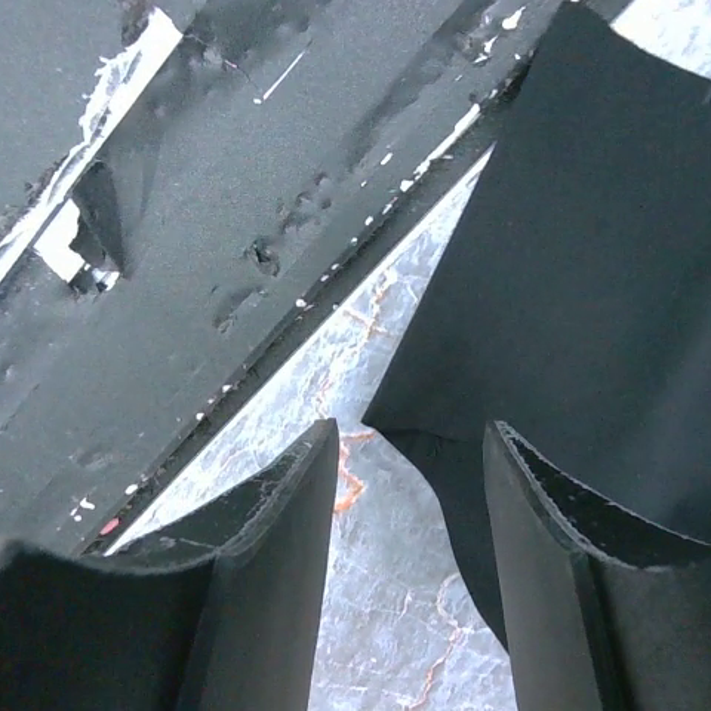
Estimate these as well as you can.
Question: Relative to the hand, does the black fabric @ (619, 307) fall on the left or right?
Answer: right

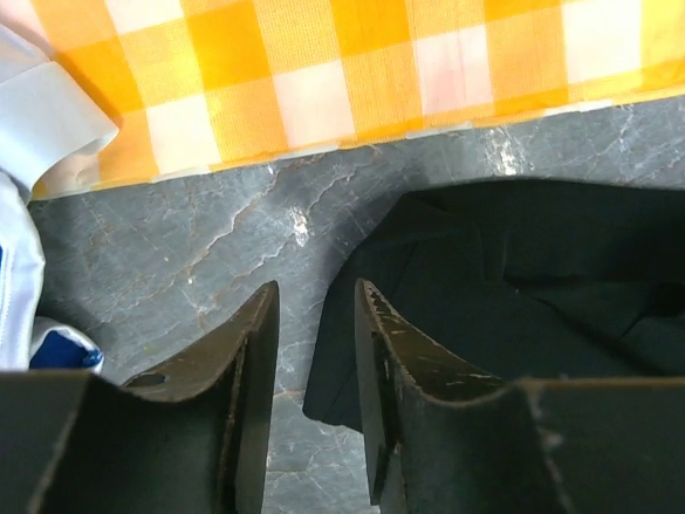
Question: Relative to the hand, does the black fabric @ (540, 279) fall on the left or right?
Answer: right

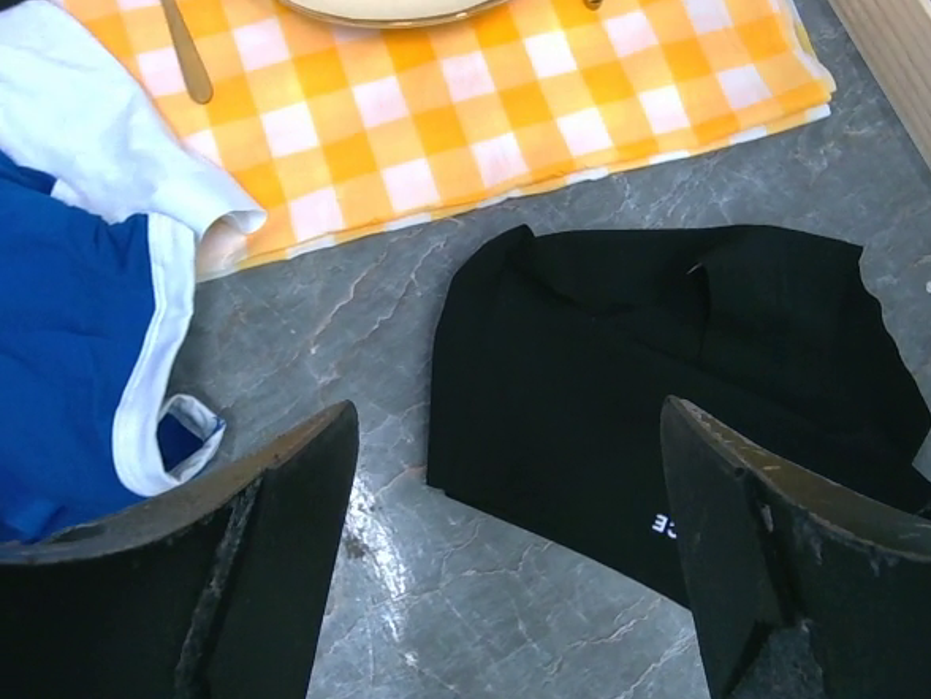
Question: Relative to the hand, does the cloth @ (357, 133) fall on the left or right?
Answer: left

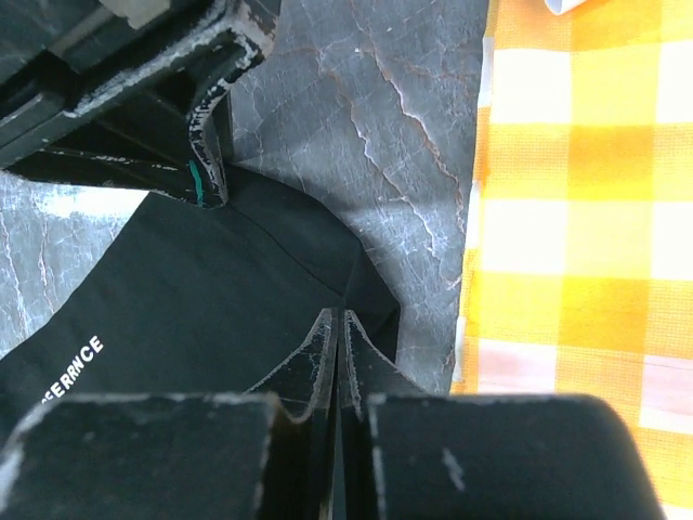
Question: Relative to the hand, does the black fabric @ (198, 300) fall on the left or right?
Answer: left

